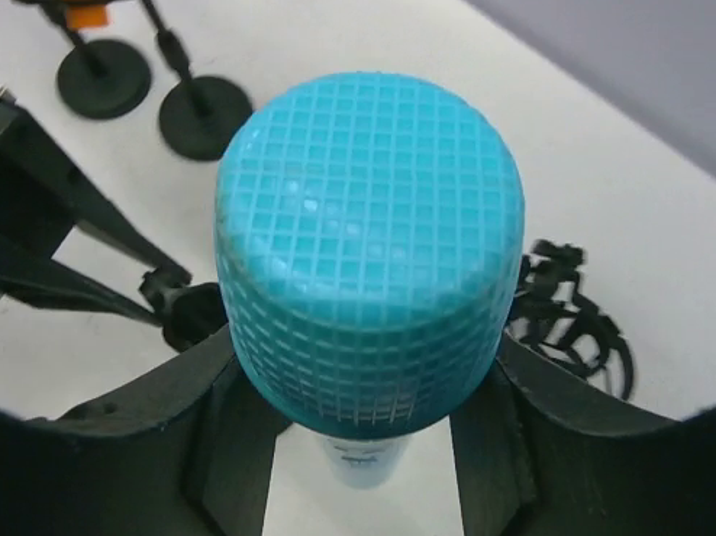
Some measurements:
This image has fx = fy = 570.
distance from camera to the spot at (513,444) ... 3.1 inches
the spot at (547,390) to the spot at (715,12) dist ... 22.3 inches
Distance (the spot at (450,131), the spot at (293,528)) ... 20.7 inches
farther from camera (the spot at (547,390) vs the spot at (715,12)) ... the spot at (715,12)
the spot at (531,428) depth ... 2.8 inches
